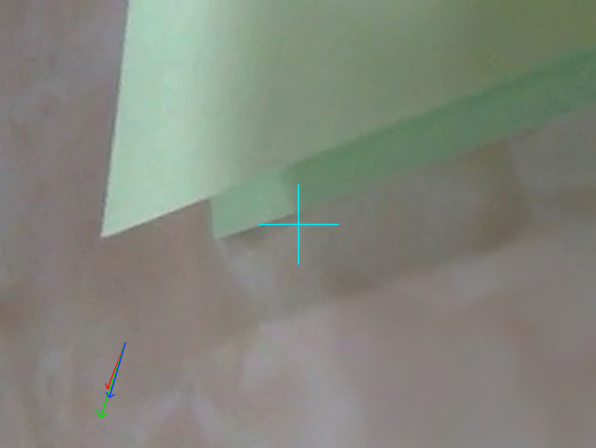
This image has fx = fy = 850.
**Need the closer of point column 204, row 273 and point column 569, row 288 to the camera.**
point column 569, row 288

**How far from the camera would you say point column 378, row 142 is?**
110 millimetres

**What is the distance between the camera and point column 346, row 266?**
115 millimetres

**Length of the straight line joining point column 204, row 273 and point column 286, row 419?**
28 millimetres

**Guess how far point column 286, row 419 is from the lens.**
125 millimetres

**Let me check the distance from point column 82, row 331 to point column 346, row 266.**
71 millimetres

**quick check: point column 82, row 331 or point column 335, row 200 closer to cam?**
point column 335, row 200

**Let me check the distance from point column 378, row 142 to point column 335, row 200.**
11 millimetres

